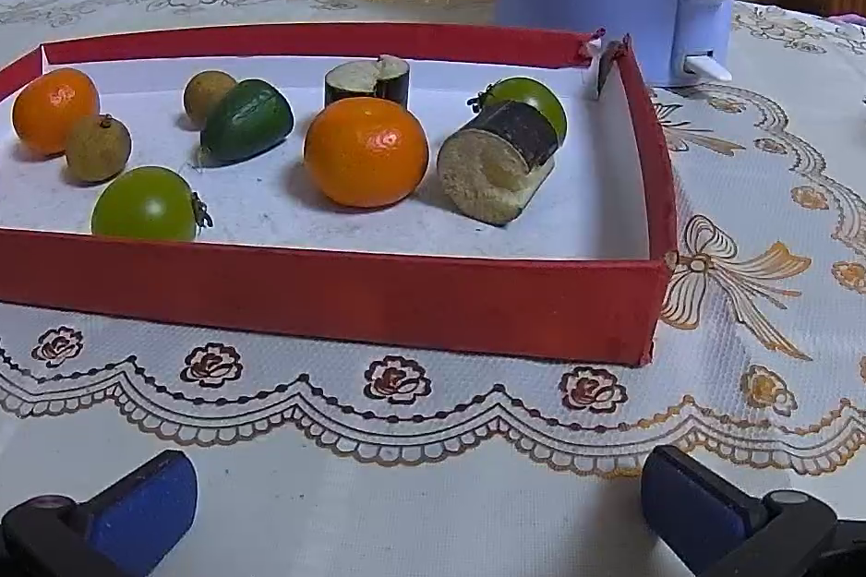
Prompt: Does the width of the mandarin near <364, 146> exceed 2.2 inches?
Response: No

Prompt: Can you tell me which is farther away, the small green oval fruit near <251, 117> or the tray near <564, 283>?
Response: The small green oval fruit

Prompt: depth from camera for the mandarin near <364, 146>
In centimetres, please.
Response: 23.2 centimetres

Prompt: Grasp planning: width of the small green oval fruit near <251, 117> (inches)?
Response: 1.6 inches

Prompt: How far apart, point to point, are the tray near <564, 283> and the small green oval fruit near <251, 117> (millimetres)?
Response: 159 millimetres

